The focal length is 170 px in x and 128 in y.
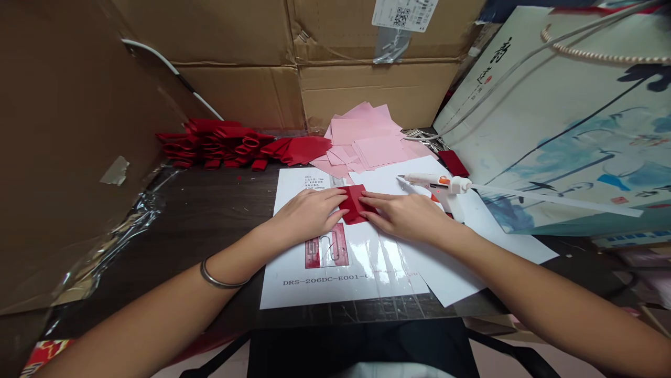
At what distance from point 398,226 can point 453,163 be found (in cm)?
27.0

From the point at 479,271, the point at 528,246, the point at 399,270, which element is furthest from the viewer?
the point at 528,246

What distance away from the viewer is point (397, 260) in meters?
0.240

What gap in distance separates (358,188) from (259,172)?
212mm

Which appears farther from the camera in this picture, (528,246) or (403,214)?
(528,246)

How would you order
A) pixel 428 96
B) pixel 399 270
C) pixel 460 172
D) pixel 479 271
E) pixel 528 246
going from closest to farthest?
pixel 479 271 < pixel 399 270 < pixel 528 246 < pixel 460 172 < pixel 428 96

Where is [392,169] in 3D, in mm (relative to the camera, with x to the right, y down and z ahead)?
(123, -57, 356)

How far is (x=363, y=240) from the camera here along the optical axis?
0.259m

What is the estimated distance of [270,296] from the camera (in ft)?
0.686

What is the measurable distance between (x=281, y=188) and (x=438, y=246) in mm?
277

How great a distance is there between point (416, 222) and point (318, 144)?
28.2 centimetres

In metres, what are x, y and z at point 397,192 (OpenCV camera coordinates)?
(0.121, 0.006, 0.326)

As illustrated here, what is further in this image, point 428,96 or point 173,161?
point 428,96

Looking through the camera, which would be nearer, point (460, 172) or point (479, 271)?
point (479, 271)

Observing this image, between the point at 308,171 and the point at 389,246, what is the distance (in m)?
0.239

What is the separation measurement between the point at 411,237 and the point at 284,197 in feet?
0.730

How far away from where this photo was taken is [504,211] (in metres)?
0.275

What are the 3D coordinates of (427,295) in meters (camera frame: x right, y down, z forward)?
(0.118, 0.179, 0.214)

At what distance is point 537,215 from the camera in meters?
0.233

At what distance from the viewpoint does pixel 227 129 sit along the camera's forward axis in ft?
1.209

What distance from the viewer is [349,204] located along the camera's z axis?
0.303 m

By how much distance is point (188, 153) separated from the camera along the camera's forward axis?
336mm

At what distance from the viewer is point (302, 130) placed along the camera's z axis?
40.0 centimetres
